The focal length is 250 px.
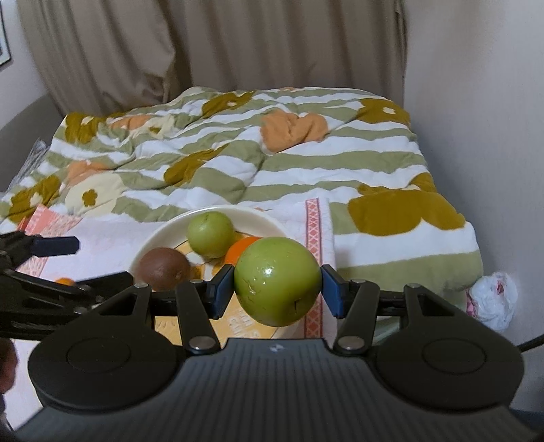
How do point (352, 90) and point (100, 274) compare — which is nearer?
point (100, 274)

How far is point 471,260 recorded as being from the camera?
0.327 meters

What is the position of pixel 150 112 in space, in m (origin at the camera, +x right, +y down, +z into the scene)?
(-0.621, -0.479, 1.089)

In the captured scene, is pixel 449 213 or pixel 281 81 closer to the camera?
pixel 449 213

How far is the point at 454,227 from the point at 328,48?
1.081m

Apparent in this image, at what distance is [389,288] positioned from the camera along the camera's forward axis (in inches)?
14.02

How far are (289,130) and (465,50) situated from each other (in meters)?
0.629

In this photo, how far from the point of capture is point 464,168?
2.046 feet

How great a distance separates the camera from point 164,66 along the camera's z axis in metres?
1.014

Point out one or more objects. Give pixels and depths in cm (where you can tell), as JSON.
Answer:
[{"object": "white plastic bag", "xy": [493, 299]}, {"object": "rumpled quilt", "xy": [238, 163], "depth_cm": 67.7}]

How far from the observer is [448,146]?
703 mm

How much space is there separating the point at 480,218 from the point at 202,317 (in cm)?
77.5

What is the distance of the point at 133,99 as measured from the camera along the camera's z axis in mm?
1178

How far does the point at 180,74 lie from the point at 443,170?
1.326 meters

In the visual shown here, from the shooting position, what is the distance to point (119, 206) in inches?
26.62

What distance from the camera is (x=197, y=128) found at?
909mm

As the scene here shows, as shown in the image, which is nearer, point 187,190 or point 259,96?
point 187,190

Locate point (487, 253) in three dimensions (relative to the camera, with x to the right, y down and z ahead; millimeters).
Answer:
(586, 123, 512)
